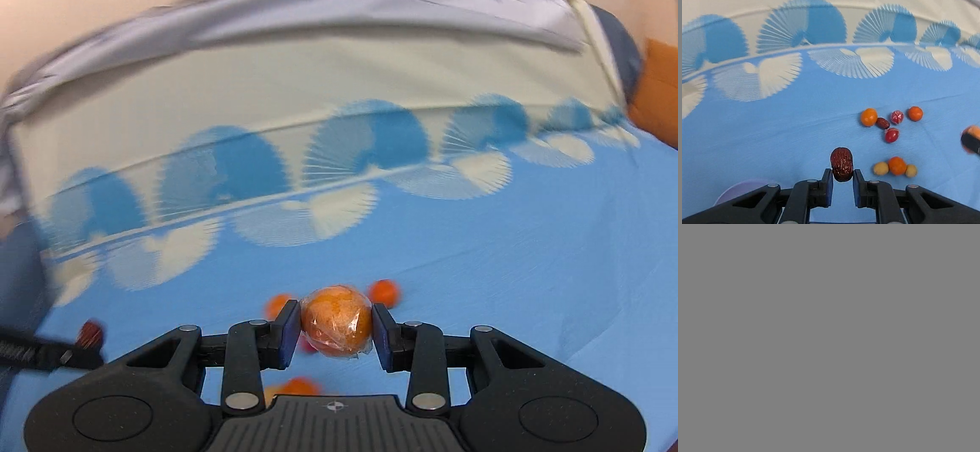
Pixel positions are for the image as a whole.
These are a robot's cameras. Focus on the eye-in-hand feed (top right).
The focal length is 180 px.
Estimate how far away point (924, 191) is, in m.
0.09
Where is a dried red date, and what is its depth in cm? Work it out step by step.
Location: (841, 164)
Edge pixels: (831, 165), (853, 163)
Size in pixels = √((853 − 831)² + (165 − 163)²) = 22 px
Real size ≈ 1.9 cm
Distance = focal length × real size ÷ size in pixels = 180 × 1.9 ÷ 22 = 15.5 cm
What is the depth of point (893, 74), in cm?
50.8
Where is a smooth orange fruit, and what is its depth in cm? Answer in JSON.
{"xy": [869, 117], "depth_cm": 38.3}
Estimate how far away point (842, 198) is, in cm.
30.7
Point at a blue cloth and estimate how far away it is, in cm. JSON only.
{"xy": [752, 142], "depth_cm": 34.9}
